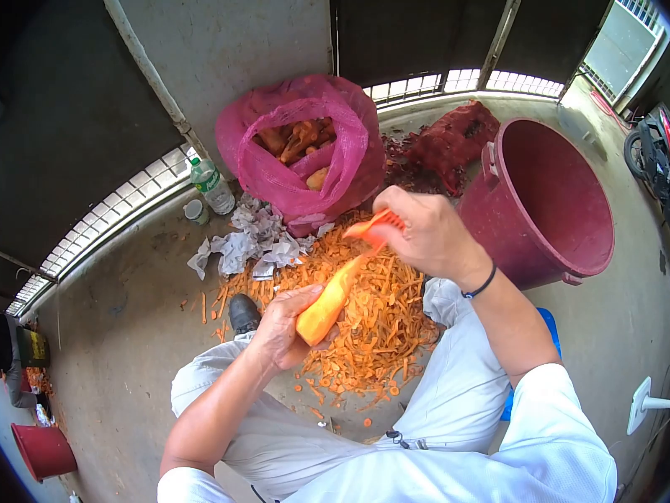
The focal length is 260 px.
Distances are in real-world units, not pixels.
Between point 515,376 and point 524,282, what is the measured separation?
33.6 cm

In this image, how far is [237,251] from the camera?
88.6 cm

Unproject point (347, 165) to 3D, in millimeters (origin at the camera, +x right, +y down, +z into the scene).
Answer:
(27, -203, 589)

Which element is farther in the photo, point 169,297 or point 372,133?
point 169,297

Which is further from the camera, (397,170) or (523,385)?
(397,170)

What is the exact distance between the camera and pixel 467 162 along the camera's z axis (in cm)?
95.4

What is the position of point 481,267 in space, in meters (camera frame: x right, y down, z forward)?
(0.165, 0.018, 0.257)

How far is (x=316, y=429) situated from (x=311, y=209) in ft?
1.79

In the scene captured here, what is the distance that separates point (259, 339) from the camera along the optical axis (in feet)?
0.97

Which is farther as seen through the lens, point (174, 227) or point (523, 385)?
point (174, 227)

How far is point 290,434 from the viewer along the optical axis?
36.8 cm

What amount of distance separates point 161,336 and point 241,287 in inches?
18.07

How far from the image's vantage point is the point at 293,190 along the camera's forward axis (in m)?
0.63

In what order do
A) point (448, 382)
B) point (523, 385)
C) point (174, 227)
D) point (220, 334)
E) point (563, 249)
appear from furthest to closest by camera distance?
point (174, 227)
point (220, 334)
point (563, 249)
point (448, 382)
point (523, 385)

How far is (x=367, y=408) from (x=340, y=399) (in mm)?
100

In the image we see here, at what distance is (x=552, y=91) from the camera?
3.942 feet

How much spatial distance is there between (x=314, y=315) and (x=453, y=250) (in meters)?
0.18

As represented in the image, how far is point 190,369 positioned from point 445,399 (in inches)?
17.05

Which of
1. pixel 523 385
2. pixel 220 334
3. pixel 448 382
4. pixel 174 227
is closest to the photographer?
pixel 523 385

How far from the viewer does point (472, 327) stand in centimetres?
35.0

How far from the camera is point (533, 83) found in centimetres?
115.6

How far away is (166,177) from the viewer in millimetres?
1056

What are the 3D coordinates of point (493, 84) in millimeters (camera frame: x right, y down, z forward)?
(984, -1062, 1136)
